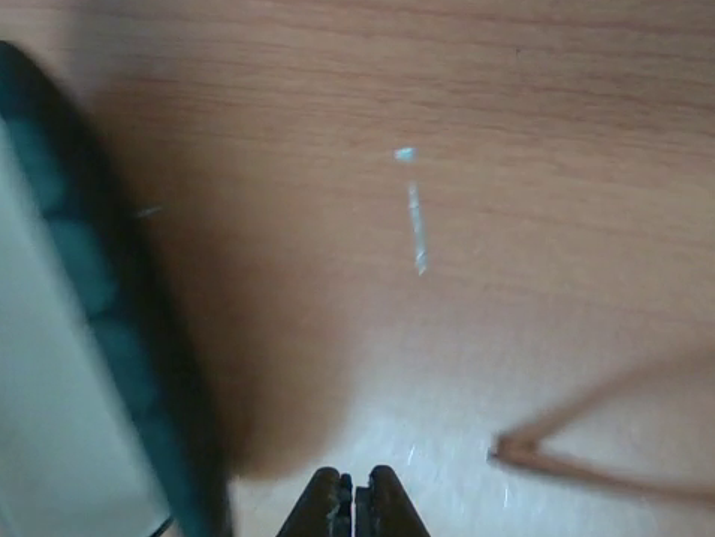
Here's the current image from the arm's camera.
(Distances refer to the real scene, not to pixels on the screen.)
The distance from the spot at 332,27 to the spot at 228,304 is 8.8 cm.
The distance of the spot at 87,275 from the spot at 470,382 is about 10.2 cm.
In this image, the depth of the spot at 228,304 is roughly 18.5 cm.
